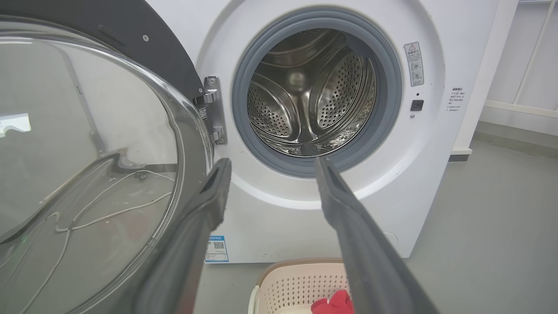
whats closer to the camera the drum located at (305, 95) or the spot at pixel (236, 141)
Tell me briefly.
The spot at pixel (236, 141).
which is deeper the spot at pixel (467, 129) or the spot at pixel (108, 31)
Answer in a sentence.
The spot at pixel (467, 129) is farther.
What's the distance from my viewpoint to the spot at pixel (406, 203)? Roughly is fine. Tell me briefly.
Roughly 21 inches.
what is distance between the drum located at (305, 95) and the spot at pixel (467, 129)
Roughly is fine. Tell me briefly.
Roughly 37 inches.
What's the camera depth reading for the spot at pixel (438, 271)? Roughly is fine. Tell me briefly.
Depth: 24 inches.
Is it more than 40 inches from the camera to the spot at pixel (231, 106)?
no
